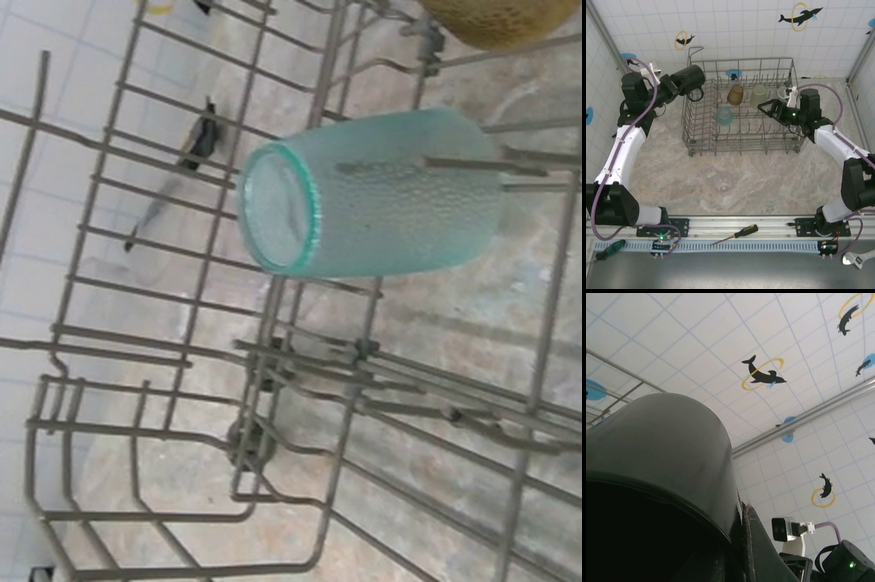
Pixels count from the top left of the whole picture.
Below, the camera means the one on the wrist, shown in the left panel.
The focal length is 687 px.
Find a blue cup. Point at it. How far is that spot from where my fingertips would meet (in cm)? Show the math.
Where the fingertips would meet: at (315, 455), depth ≈ 9.5 cm
Blue cup: at (373, 213), depth ≈ 26.8 cm
Forward = object depth - fingertip depth = 26.8 - 9.5 = 17.3 cm
Right of the fingertips ≈ 2.6 cm
Down from the fingertips ≈ -3.1 cm
Straight-line distance = √(forward² + right² + down²) = √(17.3² + 2.6² + (-3.1)²) = 17.8 cm
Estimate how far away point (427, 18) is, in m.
0.373
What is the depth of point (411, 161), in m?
0.282
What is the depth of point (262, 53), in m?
0.638
